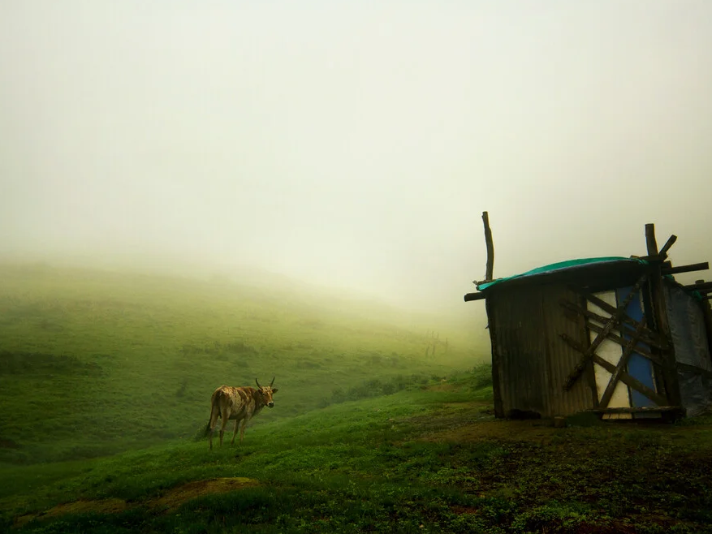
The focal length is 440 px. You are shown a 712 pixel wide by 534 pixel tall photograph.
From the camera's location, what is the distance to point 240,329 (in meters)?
55.7

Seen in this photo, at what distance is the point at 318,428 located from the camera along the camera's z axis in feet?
63.6

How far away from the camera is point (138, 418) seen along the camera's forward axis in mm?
28496

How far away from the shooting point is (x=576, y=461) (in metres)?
9.38

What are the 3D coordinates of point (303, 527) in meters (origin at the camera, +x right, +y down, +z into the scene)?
(-0.81, 4.01, 6.82)

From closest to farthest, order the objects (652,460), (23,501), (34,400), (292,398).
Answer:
(652,460) → (23,501) → (34,400) → (292,398)

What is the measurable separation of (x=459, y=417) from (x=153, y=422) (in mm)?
20633

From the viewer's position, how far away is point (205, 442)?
63.4ft

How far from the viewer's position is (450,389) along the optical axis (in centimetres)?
2829

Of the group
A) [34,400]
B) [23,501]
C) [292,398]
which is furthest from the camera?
[292,398]

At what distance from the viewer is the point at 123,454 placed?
20.8 meters

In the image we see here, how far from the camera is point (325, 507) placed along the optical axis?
774 centimetres

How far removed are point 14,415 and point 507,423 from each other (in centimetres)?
2737

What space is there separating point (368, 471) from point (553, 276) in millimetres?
8986

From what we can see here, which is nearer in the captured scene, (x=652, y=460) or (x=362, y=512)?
(x=362, y=512)

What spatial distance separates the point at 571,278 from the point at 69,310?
53.4 m

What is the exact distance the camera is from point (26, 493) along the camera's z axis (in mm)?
13982

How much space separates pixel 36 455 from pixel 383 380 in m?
27.4

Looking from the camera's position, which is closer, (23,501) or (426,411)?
(23,501)

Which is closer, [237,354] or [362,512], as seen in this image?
[362,512]

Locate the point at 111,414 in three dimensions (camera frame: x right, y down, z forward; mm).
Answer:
(-15664, 9469, 28436)

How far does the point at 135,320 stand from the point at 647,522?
5380cm

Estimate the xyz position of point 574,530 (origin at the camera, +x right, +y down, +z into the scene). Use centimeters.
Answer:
(301, 363, 610)
